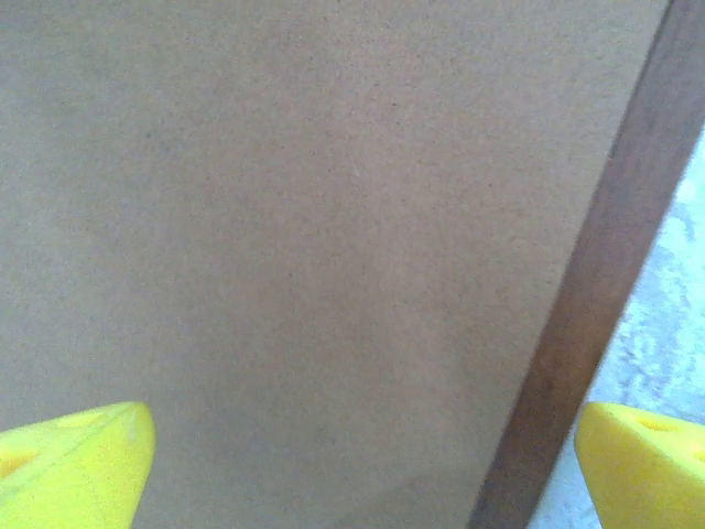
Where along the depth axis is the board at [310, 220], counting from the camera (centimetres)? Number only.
11.8
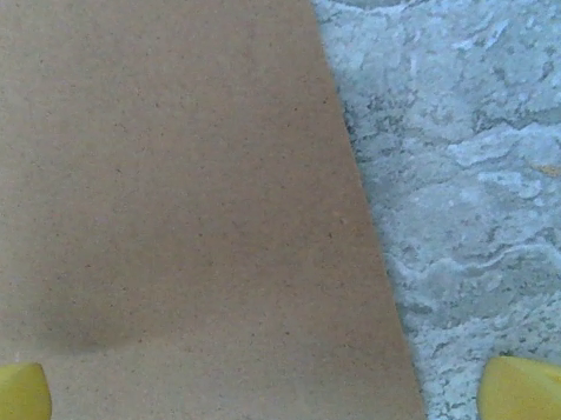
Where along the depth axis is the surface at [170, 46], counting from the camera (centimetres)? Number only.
8.9
